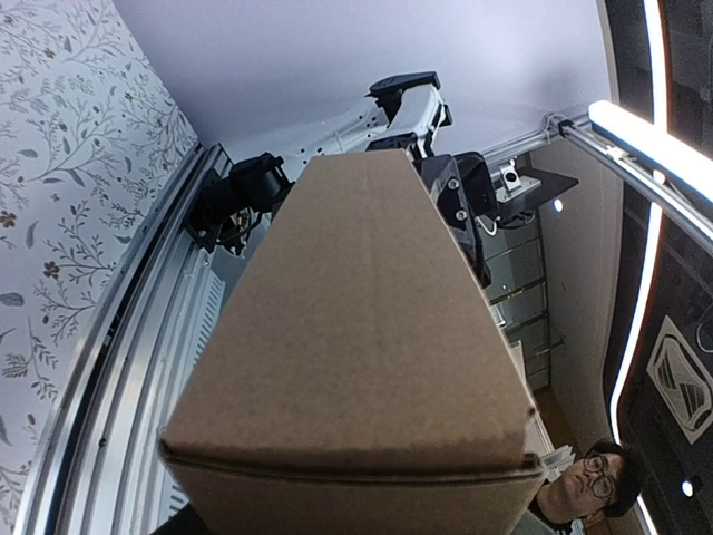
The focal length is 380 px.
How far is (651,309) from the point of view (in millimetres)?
2580

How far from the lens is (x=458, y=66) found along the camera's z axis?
0.70 meters

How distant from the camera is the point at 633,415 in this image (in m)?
3.26

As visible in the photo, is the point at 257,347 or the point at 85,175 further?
the point at 85,175

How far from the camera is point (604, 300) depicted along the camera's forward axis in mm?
3413

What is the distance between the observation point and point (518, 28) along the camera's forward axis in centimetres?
64.9

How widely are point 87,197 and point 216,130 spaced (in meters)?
0.44

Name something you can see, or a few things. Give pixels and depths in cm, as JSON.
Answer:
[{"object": "box", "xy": [357, 324], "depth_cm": 6.2}]

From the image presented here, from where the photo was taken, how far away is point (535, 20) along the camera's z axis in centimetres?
63.7

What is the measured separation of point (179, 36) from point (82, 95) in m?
0.31

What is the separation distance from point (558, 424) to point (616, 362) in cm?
157.4

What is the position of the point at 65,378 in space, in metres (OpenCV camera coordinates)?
(-0.240, 0.097, 0.244)

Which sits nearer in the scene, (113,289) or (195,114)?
(113,289)

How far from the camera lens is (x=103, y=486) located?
0.747 ft

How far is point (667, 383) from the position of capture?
251.0 centimetres

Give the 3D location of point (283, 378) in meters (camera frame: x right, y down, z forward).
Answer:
(-0.010, 0.017, 0.054)

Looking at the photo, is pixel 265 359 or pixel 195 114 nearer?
pixel 265 359

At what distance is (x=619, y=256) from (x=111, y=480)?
12.781 feet
